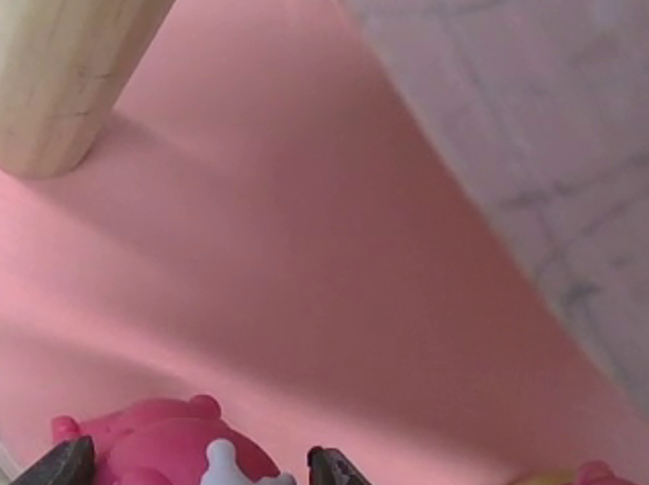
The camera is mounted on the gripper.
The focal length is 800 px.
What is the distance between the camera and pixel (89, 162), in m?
Roughly 0.193 metres.
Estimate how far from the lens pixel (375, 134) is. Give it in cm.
Roughly 24.3 centimetres.
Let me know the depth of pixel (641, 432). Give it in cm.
Roughly 26.0 centimetres.
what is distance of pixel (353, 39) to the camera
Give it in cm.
Roughly 25.0 centimetres.
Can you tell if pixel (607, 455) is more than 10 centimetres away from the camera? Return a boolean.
True
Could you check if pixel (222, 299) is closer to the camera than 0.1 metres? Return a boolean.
False
